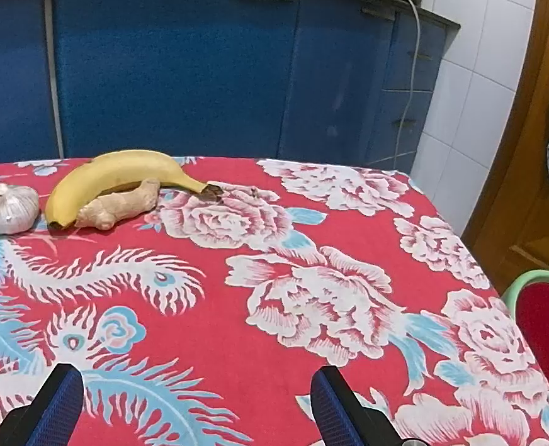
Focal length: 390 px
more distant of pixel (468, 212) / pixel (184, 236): pixel (468, 212)
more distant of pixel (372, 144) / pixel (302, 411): pixel (372, 144)
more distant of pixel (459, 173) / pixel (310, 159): pixel (459, 173)
